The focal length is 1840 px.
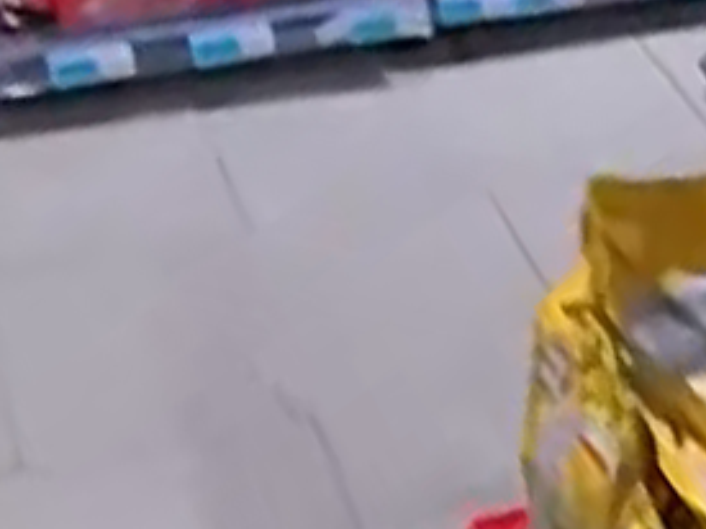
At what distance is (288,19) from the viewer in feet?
7.935

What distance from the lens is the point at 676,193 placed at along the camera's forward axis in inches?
35.97

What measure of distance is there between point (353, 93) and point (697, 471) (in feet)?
5.523

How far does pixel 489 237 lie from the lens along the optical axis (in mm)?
2510

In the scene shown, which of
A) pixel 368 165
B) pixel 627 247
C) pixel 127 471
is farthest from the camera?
pixel 368 165

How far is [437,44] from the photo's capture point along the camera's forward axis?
2505 millimetres

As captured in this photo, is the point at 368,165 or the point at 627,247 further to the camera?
the point at 368,165

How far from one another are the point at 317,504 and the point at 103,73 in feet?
2.715

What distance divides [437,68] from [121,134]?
43.3cm

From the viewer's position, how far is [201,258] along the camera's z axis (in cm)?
249.8

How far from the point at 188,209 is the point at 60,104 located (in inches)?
8.64

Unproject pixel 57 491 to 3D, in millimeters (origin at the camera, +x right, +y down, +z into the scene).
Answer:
(-297, 228, 1850)

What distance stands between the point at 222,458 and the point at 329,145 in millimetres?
694

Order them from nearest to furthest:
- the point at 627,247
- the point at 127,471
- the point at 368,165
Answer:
the point at 627,247, the point at 127,471, the point at 368,165

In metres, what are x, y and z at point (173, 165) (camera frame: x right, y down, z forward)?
(-0.238, -0.131, 2.432)

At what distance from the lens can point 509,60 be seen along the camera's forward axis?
2455 millimetres

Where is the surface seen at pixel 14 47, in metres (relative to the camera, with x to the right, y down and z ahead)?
(-0.432, -0.277, 2.341)

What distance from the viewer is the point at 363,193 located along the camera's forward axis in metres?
2.456

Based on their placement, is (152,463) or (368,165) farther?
(368,165)

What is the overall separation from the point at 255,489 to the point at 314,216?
72.3 cm

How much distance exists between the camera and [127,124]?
2.429 metres

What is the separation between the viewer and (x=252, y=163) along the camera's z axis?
2.429 metres
